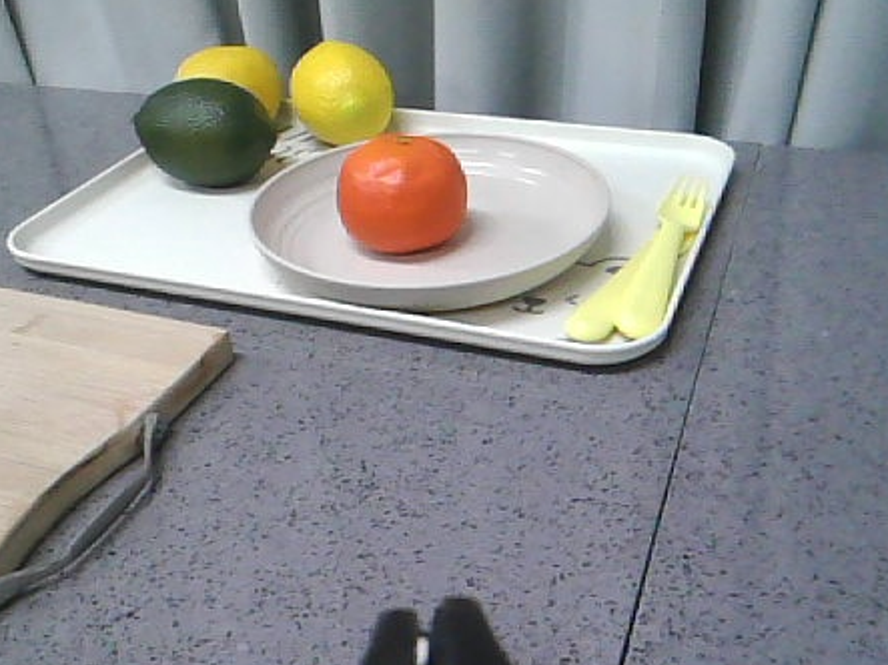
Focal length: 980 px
I'm about to grab the glossy red-orange orange at column 399, row 191. How wide is it?
0.068m
Please compute the straight-line distance between the glossy red-orange orange at column 399, row 191 and the white tray at column 141, row 231.
0.186m
